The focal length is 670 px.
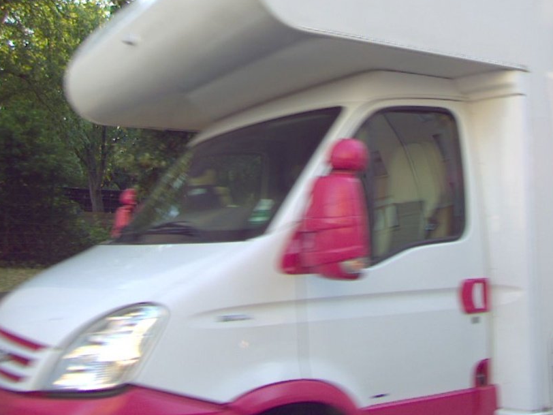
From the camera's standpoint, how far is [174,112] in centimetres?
422

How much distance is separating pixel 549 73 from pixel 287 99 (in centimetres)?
131

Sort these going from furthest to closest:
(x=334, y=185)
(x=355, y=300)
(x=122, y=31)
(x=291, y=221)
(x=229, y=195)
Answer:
(x=122, y=31)
(x=355, y=300)
(x=229, y=195)
(x=334, y=185)
(x=291, y=221)

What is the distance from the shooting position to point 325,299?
9.30 feet

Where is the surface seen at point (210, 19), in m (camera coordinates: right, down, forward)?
(-0.26, -0.71, 2.60)

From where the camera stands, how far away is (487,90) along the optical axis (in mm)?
3273

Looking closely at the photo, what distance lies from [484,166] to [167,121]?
86.7 inches

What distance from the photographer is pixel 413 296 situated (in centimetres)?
313

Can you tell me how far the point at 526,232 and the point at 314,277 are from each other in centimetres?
144

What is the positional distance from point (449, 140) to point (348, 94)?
0.63 meters

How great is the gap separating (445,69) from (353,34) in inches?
32.3

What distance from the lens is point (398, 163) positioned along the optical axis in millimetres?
3606

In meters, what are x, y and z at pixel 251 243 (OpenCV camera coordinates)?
(-0.10, 0.14, 2.69)

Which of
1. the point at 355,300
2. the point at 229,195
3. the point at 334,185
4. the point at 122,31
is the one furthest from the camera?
the point at 122,31

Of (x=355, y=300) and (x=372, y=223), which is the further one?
(x=372, y=223)

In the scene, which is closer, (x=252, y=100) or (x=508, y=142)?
(x=508, y=142)

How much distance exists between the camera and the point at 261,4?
2.50m

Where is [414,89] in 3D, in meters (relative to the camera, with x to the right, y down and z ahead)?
(0.66, -0.55, 3.33)

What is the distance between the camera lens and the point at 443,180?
3291 millimetres

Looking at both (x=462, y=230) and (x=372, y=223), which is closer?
(x=462, y=230)

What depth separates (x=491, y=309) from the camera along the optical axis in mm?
3270

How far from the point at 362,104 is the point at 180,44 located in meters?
0.87

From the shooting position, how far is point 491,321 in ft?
10.7
